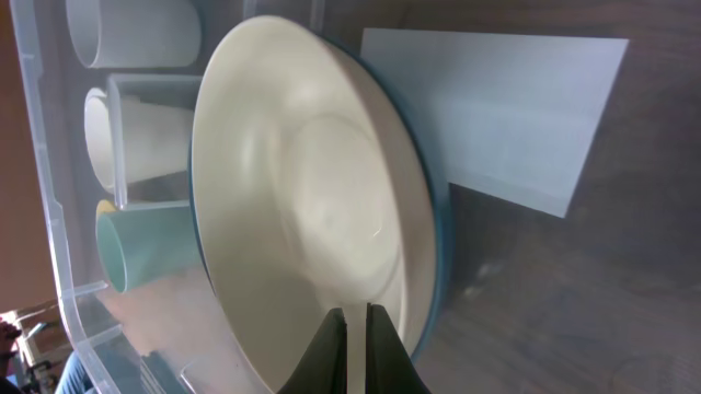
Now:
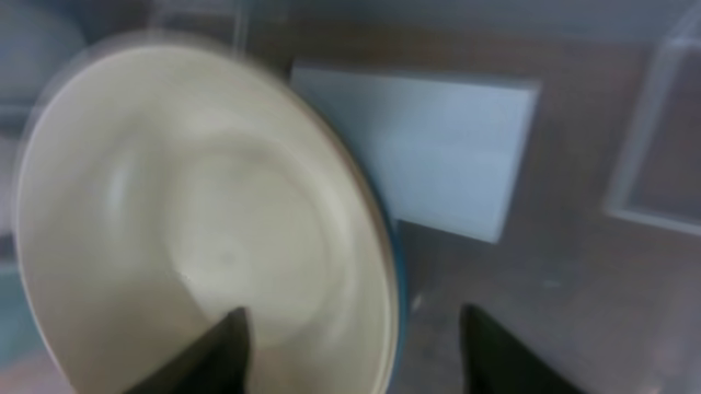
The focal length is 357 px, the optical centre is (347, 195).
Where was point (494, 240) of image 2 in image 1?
[564, 215]
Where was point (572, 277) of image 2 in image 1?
[659, 264]
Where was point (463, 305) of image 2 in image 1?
[524, 282]
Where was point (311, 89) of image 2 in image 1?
[380, 52]
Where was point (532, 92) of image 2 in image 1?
[626, 42]
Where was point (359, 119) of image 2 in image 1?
[425, 82]
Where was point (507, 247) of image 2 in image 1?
[579, 224]
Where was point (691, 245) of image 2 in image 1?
out of view
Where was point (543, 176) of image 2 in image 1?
[632, 144]
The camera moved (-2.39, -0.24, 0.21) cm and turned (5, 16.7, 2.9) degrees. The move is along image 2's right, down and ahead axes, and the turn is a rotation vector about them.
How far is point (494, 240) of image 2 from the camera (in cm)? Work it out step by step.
Same point in image 1: (564, 215)
Lens distortion: small
With the camera's turn undone = (564, 215) rotated by (-5, -16.7, -2.9) degrees = (442, 235)
Shift in x = 442 - 494 = -52 px
Pixels from centre = 442 - 347 = 95 px
Depth = (focal length * move right - pixels from centre * move ahead) / shift = (357 * (-2.39) - 95 * 0.21) / (-52) = (-853.23 - 19.95) / (-52) = -873.18 / (-52) = 16.8 cm
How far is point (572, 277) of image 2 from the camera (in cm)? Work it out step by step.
Same point in image 1: (659, 264)
Lens distortion: small
With the camera's turn undone = (659, 264) rotated by (-5, -16.7, -2.9) degrees = (516, 271)
Shift in x = 516 - 572 = -56 px
Pixels from centre = 516 - 347 = 169 px
Depth = (focal length * move right - pixels from centre * move ahead) / shift = (357 * (-2.39) - 169 * 0.21) / (-56) = (-853.23 - 35.49) / (-56) = -888.72 / (-56) = 15.9 cm
